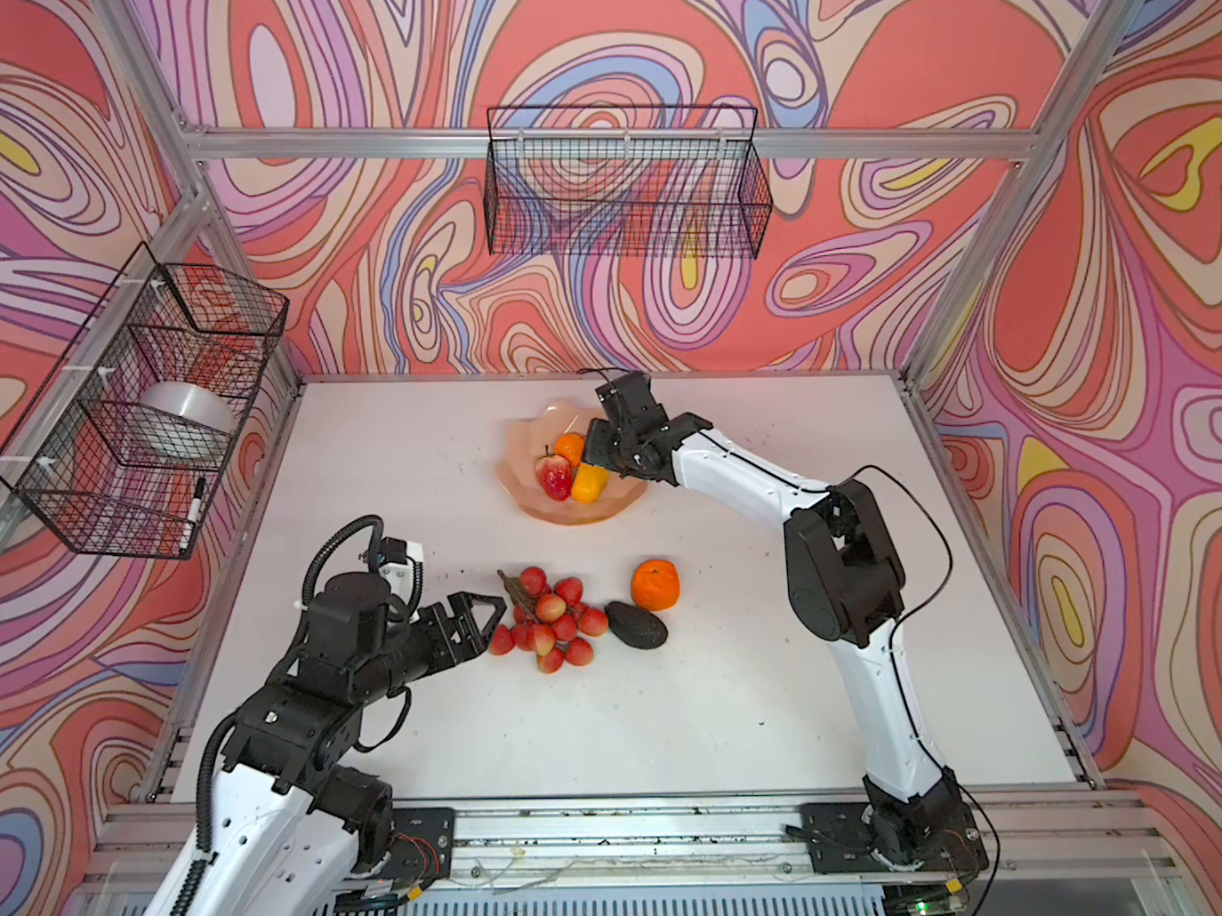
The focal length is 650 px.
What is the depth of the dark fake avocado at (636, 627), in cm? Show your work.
Endpoints: (605, 614), (666, 640)
True span ≈ 8.7 cm
Apparent span = √((666 - 605)² + (640 - 614)²) = 66 px
Depth = focal length · true span / apparent span = 650 · 8.7 / 66 = 85.7 cm
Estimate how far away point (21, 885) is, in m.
0.645
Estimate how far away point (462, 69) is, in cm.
87.9
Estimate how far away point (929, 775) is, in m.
0.648
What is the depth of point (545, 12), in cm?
82.5
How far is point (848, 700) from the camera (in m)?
0.664
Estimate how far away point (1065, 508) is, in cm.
88.7
